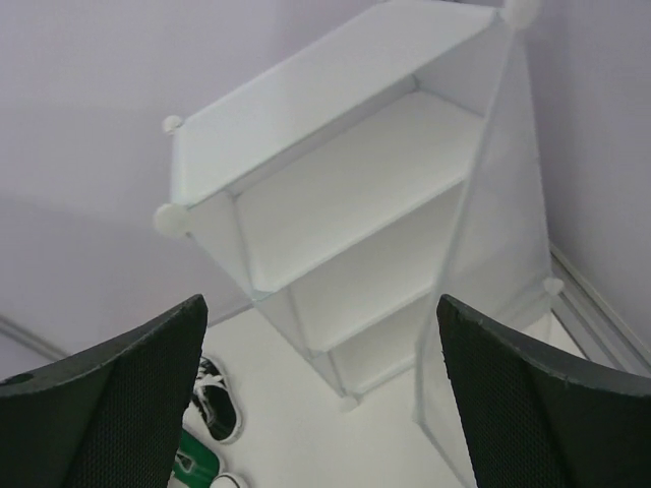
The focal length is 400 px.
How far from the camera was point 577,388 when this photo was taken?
0.210 feet

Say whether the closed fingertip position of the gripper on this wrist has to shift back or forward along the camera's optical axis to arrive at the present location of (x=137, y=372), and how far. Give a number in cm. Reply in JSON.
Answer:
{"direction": "back", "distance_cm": 5.6}

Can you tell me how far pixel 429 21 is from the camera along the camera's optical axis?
0.44 meters

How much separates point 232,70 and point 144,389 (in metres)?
0.68

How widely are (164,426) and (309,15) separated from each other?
66.9 centimetres

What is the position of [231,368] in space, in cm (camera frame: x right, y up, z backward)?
(-20.7, -27.8, -89.2)

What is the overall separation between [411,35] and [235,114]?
245 millimetres

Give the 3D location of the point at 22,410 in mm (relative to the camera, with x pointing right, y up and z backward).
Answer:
(-45, -25, -58)

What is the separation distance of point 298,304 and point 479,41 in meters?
0.42

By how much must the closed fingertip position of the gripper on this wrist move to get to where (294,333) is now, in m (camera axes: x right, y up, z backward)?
(-0.040, -0.109, -0.433)

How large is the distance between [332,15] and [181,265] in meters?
0.63

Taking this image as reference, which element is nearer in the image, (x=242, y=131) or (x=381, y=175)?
(x=242, y=131)

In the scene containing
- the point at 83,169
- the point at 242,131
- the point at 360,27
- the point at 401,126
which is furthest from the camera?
the point at 83,169

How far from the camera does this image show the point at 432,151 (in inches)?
21.48

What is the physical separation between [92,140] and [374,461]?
2.449 ft

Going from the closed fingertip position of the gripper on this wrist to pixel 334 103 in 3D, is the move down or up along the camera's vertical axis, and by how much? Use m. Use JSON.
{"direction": "up", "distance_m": 0.168}

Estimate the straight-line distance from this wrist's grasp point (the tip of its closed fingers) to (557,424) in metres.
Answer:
0.09

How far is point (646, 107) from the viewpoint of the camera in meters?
0.36

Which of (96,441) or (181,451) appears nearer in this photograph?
(96,441)

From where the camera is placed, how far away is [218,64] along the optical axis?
2.180ft

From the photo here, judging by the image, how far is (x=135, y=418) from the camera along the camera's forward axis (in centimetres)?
9.2

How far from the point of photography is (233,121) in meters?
0.52

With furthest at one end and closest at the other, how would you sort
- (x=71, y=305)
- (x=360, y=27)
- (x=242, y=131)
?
(x=71, y=305) > (x=360, y=27) > (x=242, y=131)

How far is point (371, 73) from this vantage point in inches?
16.50

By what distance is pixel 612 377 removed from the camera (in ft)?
0.23

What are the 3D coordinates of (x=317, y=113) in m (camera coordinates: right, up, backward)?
(-0.006, 0.138, -0.415)

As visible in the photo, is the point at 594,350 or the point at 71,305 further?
the point at 71,305
